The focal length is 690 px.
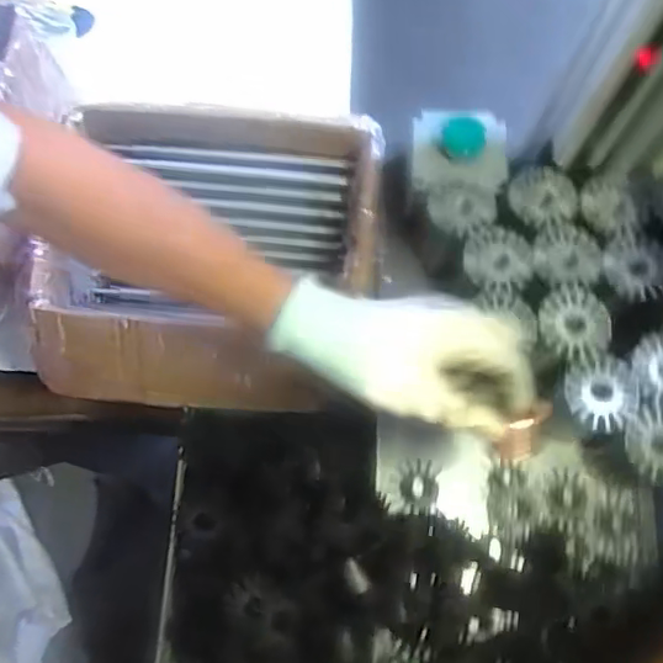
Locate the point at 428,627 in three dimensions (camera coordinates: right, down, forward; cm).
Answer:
(7.0, 21.6, 50.5)

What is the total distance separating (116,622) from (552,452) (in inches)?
31.39

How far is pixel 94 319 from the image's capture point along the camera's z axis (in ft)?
1.907

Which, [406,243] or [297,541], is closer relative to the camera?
[297,541]

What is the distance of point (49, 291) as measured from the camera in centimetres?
60.0

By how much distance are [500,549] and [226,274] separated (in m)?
0.300

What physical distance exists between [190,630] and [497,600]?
9.48 inches

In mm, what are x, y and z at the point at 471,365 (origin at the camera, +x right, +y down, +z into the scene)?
(81, 20, 402)

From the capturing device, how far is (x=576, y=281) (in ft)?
1.724

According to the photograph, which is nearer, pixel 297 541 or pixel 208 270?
pixel 208 270

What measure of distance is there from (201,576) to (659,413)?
0.370 metres

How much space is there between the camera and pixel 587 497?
54.7cm

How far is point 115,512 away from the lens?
1154 millimetres

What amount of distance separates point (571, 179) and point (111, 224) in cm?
35.9

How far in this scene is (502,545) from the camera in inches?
20.74

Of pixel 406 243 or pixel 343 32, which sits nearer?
pixel 406 243

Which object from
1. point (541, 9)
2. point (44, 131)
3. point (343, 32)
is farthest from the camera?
point (541, 9)

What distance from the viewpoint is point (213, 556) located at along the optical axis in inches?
21.87

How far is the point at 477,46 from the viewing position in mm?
2234

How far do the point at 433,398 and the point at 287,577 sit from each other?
8.23 inches

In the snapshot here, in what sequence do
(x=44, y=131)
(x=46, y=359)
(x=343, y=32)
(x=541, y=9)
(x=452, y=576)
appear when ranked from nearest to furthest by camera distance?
(x=44, y=131), (x=452, y=576), (x=46, y=359), (x=343, y=32), (x=541, y=9)

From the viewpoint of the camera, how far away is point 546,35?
2.051m

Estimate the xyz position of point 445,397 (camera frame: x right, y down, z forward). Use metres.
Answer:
(0.067, 0.039, 0.407)
